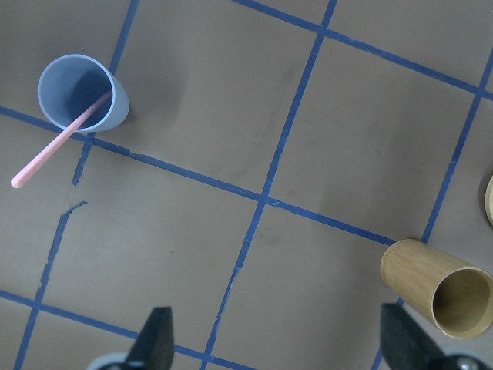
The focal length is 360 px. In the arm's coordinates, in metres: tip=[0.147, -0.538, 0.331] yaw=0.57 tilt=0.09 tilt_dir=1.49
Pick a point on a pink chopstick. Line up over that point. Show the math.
Pink chopstick: pixel (45, 154)
Spot straight below the gripper: (244, 217)
Offset right in the picture ≈ -0.185 m
Offset up in the picture ≈ 0.083 m
Picture right, in the arm's axes = (cos(yaw), sin(yaw)) = (cos(0.57), sin(0.57)) = (0.842, 0.540)
Picture up, in the arm's axes = (-sin(yaw), cos(yaw)) = (-0.540, 0.842)
Move = offset right × picture right + offset up × picture up = -0.185 × (0.842, 0.540) + 0.083 × (-0.540, 0.842) = (-0.201, -0.030) m
Target = tip + move = (0.147, -0.538) + (-0.201, -0.030) = (-0.054, -0.568) m
Length of the move = √((-0.201)² + (-0.030)²) = 0.203 m
Lined up before the move (within 0.02 m)? 0.203 ≥ 0.02, so no
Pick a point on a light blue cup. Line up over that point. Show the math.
Light blue cup: pixel (74, 80)
Spot straight below the gripper: (244, 217)
Offset right in the picture ≈ -0.199 m
Offset up in the picture ≈ 0.175 m
Picture right, in the arm's axes = (cos(yaw), sin(yaw)) = (cos(0.57), sin(0.57)) = (0.842, 0.540)
Picture up, in the arm's axes = (-sin(yaw), cos(yaw)) = (-0.540, 0.842)
Move = offset right × picture right + offset up × picture up = -0.199 × (0.842, 0.540) + 0.175 × (-0.540, 0.842) = (-0.262, 0.040) m
Target = tip + move = (0.147, -0.538) + (-0.262, 0.040) = (-0.115, -0.498) m
Length of the move = √((-0.262)² + 0.040²) = 0.265 m
Lined up before the move (within 0.02 m)? 0.265 ≥ 0.02, so no
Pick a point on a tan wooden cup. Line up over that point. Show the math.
Tan wooden cup: pixel (447, 289)
Spot straight below the gripper: (244, 217)
Offset right in the picture ≈ 0.257 m
Offset up in the picture ≈ -0.092 m
Picture right, in the arm's axes = (cos(yaw), sin(yaw)) = (cos(0.57), sin(0.57)) = (0.842, 0.540)
Picture up, in the arm's axes = (-sin(yaw), cos(yaw)) = (-0.540, 0.842)
Move = offset right × picture right + offset up × picture up = 0.257 × (0.842, 0.540) + (-0.092) × (-0.540, 0.842) = (0.266, 0.061) m
Target = tip + move = (0.147, -0.538) + (0.266, 0.061) = (0.413, -0.477) m
Length of the move = √(0.266² + 0.061²) = 0.273 m
Lined up before the move (within 0.02 m)? 0.273 ≥ 0.02, so no
